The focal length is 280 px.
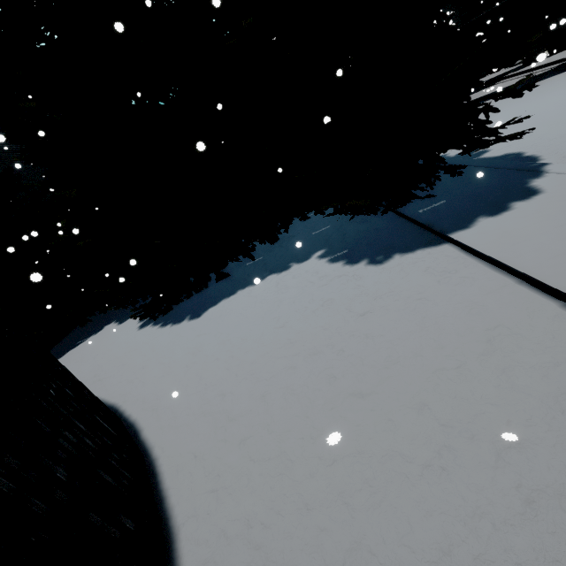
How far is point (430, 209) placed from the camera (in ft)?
22.3

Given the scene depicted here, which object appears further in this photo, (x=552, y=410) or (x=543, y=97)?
(x=543, y=97)

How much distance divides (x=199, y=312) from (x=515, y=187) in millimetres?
8131

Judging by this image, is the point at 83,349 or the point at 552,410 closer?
the point at 552,410

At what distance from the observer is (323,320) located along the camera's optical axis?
5.16 metres

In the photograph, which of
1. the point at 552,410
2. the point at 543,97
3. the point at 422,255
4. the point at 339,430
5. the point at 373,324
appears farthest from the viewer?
the point at 543,97

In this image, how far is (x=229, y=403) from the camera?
4402mm

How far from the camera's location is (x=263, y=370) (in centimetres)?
471

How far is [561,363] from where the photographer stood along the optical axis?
279 cm

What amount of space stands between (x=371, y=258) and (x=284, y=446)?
4339 mm

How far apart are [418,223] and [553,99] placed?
400 inches

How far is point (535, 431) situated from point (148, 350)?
25.4ft

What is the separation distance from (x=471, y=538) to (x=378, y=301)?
327 centimetres

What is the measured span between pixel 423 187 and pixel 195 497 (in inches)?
299

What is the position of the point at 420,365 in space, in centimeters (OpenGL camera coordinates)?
(169, -102, -347)

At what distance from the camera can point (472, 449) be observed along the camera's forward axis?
252 cm

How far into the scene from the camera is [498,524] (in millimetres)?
2059

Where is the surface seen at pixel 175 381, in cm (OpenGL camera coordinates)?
(-214, -197, -565)

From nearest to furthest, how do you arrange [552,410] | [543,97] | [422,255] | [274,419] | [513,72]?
[552,410] → [274,419] → [422,255] → [543,97] → [513,72]

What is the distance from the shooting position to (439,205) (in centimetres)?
675

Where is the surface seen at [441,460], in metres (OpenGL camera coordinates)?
(1.43, -1.59, -2.54)

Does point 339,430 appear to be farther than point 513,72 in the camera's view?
No

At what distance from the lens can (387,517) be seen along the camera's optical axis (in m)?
2.38
